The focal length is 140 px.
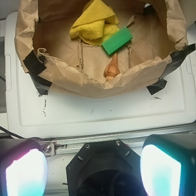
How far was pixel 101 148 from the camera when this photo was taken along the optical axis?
0.252 metres

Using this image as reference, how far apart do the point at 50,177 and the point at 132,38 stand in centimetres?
34.6

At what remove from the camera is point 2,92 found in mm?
348

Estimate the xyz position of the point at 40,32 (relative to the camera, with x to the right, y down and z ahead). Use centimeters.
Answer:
(-12.7, -14.7, 28.7)

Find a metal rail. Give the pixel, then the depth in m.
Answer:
(127,136), 0.279 m

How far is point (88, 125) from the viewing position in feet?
0.914

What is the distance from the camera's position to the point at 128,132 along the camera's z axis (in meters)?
0.282

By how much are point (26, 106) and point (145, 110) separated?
0.252 m

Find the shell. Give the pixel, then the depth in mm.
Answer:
(111, 68), 268 mm

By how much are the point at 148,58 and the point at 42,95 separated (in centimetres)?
24.1

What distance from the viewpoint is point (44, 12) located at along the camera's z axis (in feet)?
0.861

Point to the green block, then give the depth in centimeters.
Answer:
(116, 40), 27.9 centimeters

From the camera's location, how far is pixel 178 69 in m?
0.298

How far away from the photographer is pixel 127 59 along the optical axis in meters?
0.296

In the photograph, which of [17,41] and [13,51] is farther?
[13,51]

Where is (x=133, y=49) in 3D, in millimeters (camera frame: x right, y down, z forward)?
(79, -106, 296)

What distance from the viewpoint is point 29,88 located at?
0.279 metres

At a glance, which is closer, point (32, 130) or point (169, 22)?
point (169, 22)

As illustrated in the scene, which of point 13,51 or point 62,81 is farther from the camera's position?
point 13,51

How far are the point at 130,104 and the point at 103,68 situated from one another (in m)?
0.097
